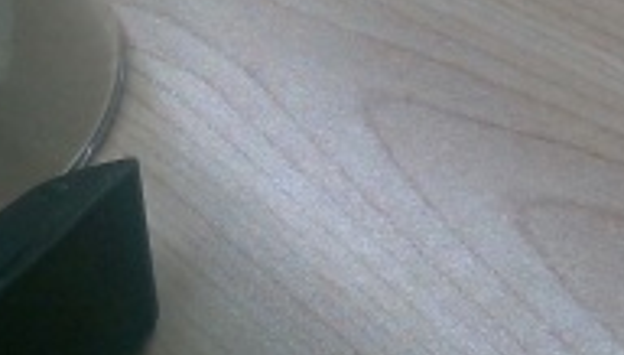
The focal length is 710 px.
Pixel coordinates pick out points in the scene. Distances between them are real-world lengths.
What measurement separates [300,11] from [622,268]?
71 mm

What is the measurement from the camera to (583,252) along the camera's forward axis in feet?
0.340

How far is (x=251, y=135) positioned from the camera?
121mm

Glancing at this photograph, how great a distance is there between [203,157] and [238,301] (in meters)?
0.025

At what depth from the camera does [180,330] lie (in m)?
0.110

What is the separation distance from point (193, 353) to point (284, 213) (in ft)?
0.081

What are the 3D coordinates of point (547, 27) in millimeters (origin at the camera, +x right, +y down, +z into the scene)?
(42, -27, 120)

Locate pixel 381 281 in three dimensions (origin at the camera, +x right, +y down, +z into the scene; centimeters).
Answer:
(1.1, 1.6, 10.8)

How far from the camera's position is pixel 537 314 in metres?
0.101

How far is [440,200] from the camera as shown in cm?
11.1

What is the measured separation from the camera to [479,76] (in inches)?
4.66

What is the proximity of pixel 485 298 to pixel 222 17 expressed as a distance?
0.227 feet

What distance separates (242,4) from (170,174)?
3.5 centimetres

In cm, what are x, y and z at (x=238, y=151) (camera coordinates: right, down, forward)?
(-1.1, -0.4, 12.0)

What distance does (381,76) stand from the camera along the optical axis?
12.1cm

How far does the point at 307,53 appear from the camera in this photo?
4.93 inches

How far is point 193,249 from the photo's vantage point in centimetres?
11.6
